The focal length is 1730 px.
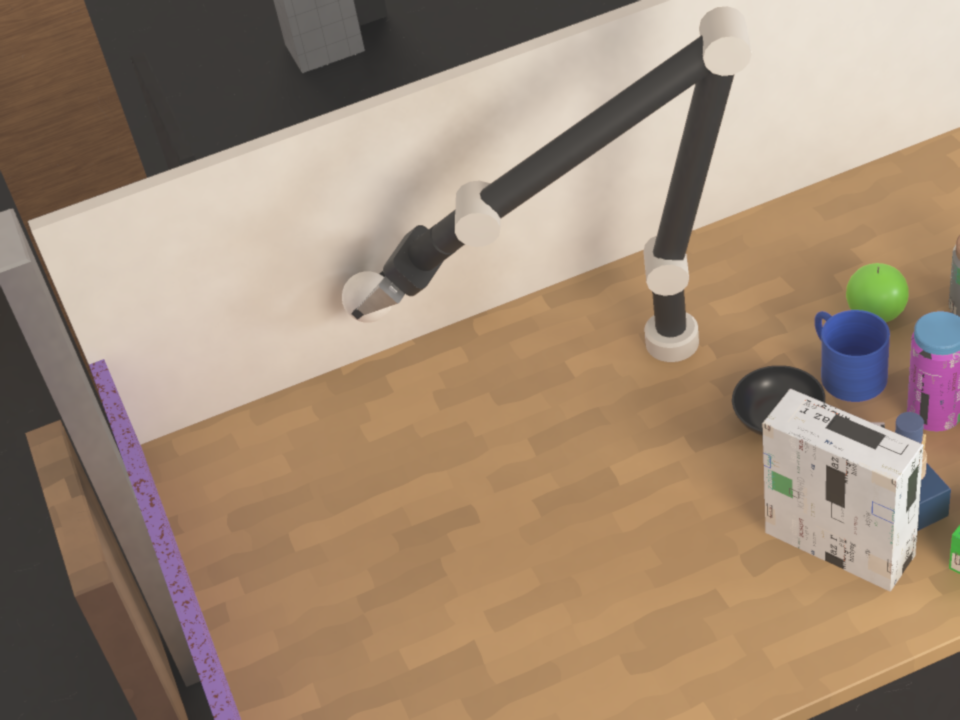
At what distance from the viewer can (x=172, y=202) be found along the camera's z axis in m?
2.092

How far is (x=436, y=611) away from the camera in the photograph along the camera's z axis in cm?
207.1

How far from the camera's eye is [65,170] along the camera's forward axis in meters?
3.169

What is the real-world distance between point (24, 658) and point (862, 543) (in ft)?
5.910

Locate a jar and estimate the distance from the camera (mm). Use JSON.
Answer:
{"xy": [935, 371], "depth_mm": 2074}

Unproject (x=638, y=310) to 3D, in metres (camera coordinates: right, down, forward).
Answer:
(0.217, -0.068, 2.375)

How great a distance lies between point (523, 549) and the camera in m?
2.118

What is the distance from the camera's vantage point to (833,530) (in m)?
1.993

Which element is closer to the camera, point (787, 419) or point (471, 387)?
point (787, 419)

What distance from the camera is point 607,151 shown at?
2310mm

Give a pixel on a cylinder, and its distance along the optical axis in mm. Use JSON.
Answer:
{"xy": [910, 426], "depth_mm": 1990}

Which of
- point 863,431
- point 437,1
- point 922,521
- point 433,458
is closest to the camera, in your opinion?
point 863,431

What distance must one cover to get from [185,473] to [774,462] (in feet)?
2.573

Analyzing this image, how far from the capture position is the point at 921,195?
8.059 ft

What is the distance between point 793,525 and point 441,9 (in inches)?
106.15

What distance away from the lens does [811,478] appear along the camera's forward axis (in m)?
1.953

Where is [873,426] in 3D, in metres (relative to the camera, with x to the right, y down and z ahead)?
(0.435, 0.073, 1.916)

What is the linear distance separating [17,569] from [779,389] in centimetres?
173.9

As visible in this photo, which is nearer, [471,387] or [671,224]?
[671,224]
